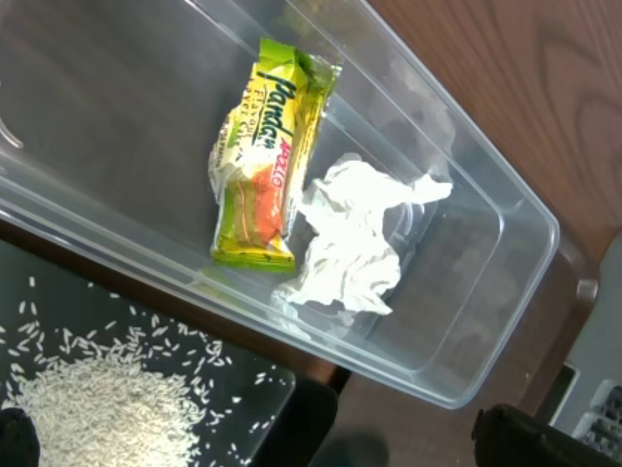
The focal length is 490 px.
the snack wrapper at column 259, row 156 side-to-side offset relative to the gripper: Right: 0.4 cm
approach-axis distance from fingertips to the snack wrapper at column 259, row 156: 17.9 cm
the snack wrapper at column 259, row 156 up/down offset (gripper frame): Up: 1.0 cm
